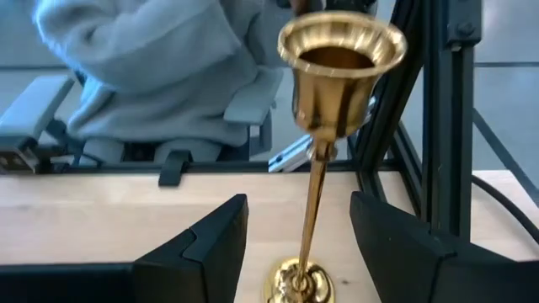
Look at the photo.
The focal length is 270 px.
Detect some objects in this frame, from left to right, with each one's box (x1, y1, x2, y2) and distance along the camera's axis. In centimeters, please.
1. gray office chair: [0, 68, 283, 173], 63.1 cm
2. black metal frame: [40, 159, 398, 175], 36.2 cm
3. black clamp: [158, 150, 193, 187], 36.0 cm
4. gold candlestick: [264, 12, 407, 303], 9.3 cm
5. black metal frame: [355, 0, 481, 240], 16.0 cm
6. black clamp: [444, 0, 482, 45], 15.2 cm

